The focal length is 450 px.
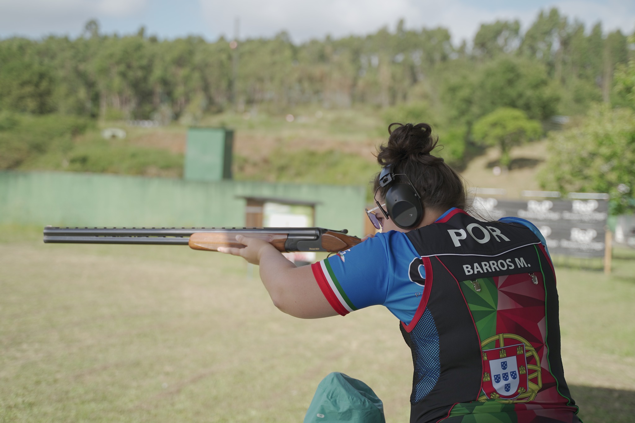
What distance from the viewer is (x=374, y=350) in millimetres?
6207

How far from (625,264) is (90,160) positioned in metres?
35.7

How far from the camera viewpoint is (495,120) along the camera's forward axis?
47.7 meters

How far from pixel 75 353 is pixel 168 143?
48638 mm

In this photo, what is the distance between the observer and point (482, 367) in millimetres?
1563

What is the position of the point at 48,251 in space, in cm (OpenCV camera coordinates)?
(-848, 126, 1404)

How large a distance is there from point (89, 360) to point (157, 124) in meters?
79.8

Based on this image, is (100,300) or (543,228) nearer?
(100,300)

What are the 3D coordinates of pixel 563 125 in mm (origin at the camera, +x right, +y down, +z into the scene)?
(28373, -9869, 51375)

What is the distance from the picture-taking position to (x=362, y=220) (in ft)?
61.8

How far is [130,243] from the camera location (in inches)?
104

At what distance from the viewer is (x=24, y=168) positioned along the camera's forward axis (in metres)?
34.2

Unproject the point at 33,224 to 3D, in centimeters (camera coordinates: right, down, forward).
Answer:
(-1251, 57, 1966)

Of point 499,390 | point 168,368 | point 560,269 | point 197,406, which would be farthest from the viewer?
point 560,269

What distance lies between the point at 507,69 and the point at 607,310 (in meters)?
53.0

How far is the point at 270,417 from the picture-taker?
4.12 metres

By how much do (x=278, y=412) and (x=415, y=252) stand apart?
10.7ft

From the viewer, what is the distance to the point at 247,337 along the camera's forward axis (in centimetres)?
648

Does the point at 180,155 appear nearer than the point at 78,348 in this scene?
No

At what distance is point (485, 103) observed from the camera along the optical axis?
5494cm

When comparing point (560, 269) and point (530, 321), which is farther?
point (560, 269)

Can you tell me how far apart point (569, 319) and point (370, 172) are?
27.4 meters

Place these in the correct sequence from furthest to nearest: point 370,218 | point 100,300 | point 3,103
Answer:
point 3,103 > point 100,300 > point 370,218
